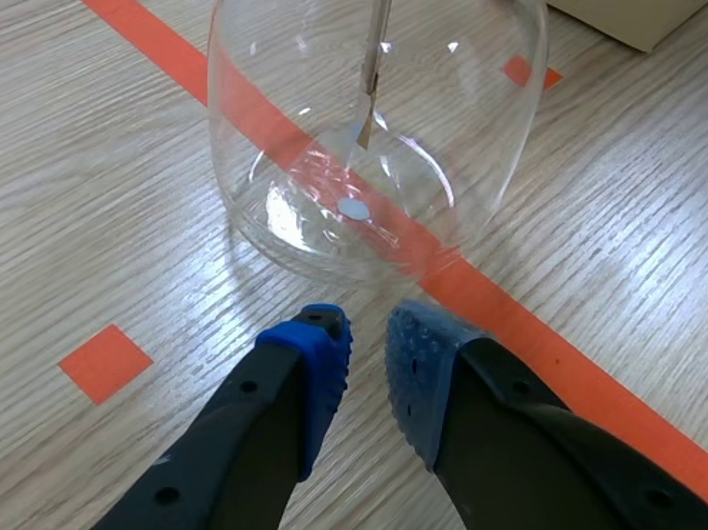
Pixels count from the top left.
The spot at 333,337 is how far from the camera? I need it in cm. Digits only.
13.7

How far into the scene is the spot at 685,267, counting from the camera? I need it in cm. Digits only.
20.3

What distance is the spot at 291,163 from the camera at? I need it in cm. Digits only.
21.0

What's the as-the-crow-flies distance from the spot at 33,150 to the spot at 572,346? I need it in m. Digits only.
0.205

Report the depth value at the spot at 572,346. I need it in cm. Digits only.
18.0

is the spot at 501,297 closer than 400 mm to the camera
yes

